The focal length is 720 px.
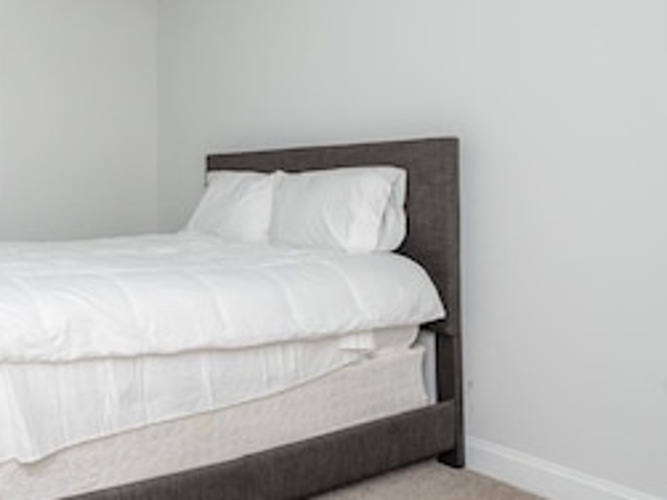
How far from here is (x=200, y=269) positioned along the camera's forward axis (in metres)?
2.52

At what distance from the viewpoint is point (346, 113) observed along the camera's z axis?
144 inches

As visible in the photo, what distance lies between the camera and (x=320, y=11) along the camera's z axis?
3.73 metres

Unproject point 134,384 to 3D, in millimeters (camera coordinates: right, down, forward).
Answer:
(-604, 399, 2109)

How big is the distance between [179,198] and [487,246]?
2.32 metres

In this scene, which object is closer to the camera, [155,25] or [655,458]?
[655,458]

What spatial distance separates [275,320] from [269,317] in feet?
0.08

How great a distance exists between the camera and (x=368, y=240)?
310 centimetres

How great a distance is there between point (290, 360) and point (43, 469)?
92cm

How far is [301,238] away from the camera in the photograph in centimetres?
325

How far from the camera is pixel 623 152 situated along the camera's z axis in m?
2.78

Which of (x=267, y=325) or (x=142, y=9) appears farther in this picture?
(x=142, y=9)

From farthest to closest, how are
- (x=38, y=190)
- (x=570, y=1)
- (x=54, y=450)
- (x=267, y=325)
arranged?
1. (x=38, y=190)
2. (x=570, y=1)
3. (x=267, y=325)
4. (x=54, y=450)

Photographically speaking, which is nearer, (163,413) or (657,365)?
(163,413)

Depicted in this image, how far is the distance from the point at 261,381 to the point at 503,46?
1.65 meters

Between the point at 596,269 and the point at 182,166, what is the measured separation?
2.74 m

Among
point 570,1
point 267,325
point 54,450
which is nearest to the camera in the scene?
point 54,450

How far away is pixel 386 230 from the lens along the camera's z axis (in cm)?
316

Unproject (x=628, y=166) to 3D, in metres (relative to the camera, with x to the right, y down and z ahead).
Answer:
(0.96, -0.31, 2.77)

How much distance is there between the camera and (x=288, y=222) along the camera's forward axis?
3340 mm

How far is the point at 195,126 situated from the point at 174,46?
24.6 inches

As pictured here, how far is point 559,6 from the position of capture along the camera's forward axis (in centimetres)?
288

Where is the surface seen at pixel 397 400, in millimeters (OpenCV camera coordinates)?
(201, 564, 2989)
